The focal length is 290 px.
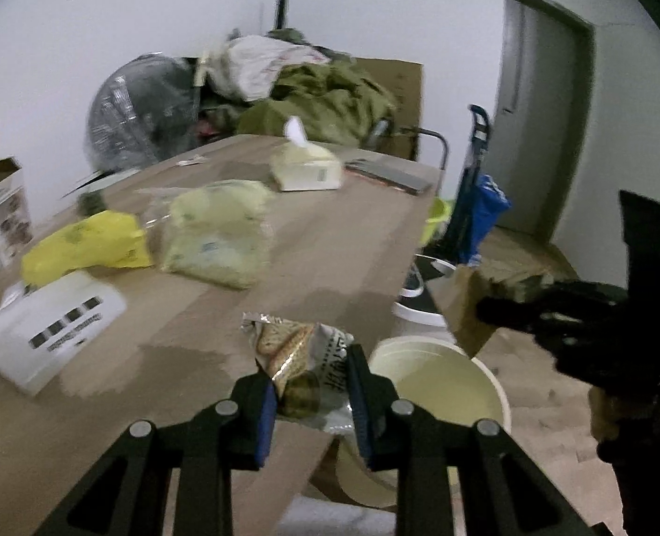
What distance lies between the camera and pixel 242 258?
238 mm

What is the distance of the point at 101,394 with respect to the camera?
13.6 centimetres

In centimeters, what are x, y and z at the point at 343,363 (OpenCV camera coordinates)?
(0.6, 3.9, 11.4)

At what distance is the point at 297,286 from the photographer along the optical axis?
25.4 centimetres

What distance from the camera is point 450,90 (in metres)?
1.57

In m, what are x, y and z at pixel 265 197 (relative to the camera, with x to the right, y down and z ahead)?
(-0.058, -0.064, 0.250)

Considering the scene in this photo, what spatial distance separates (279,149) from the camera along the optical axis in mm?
470

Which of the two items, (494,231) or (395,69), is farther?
(494,231)

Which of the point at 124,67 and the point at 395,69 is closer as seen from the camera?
the point at 124,67

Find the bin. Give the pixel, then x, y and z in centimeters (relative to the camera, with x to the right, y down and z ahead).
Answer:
[451,381], at (18.7, 17.0, 38.7)

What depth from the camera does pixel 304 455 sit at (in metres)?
0.14

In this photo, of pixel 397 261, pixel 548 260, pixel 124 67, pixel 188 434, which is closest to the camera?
pixel 188 434

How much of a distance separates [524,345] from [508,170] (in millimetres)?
1578

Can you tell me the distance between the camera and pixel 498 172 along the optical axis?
6.728 ft

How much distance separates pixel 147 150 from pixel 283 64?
0.59 meters

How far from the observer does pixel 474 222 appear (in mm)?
1218

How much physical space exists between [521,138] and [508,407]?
241.7 centimetres

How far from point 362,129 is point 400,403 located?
2.801 feet
